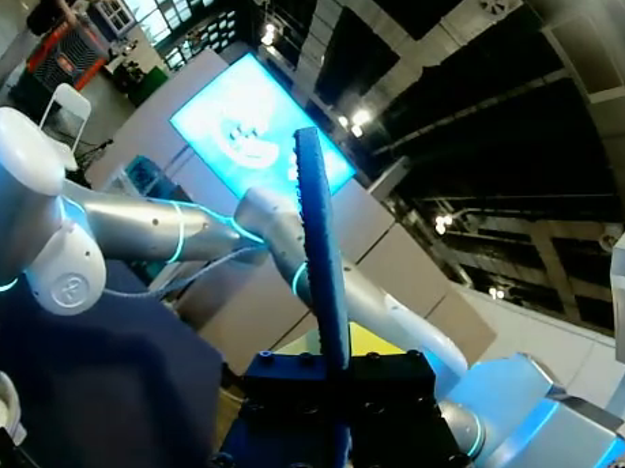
> Of the spot at [437, 268] and the spot at [204, 10], which one is farther from the camera?
(A) the spot at [204, 10]
(B) the spot at [437, 268]
A
> Is the spot at [479, 357] less than 300 centimeters away from where the picture was taken?
(A) Yes
(B) No
A
> Estimate how far from the lens the spot at [140, 36] is.
(A) 463 centimeters
(B) 982 centimeters
A
> Estimate depth: the spot at [198, 127].
(A) 77 centimeters
(B) 296 centimeters
(C) 151 centimeters
(D) 40 centimeters
C
> In this picture, how far from the camera is the spot at [168, 359]?
(A) 46 centimeters
(B) 159 centimeters
(C) 70 centimeters
(D) 105 centimeters
C
> I'd like the distance from the camera to the spot at [479, 237].
(A) 1055 centimeters
(B) 657 centimeters
B
